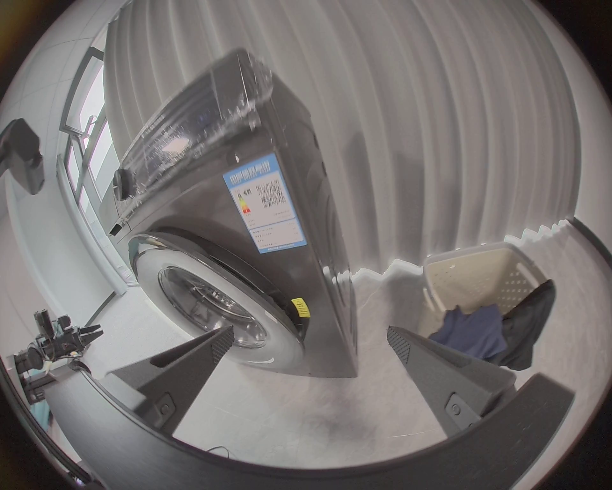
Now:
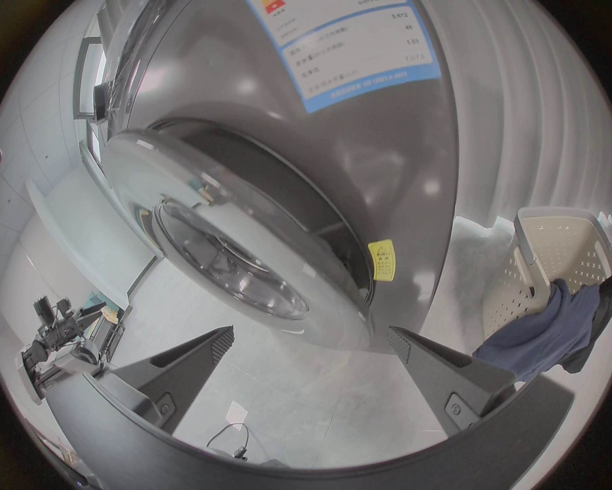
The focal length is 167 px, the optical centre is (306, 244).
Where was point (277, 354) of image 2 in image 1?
[246, 389]
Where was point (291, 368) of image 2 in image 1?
[259, 399]
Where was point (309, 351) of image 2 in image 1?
[274, 383]
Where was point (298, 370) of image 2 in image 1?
[266, 400]
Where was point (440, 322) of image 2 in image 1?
[381, 348]
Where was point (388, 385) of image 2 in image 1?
[343, 403]
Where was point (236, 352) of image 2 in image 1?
[206, 390]
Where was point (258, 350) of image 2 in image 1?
[228, 387]
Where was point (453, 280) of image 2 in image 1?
[390, 314]
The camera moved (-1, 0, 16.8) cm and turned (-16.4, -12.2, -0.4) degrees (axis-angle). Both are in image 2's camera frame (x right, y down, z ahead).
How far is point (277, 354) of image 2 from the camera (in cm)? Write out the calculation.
In image 1: (246, 389)
Lens distortion: too large to triangulate
Depth by eye ≈ 57.7 cm
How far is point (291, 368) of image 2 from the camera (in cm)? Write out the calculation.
In image 1: (259, 399)
Lens distortion: too large to triangulate
Depth by eye ≈ 51.8 cm
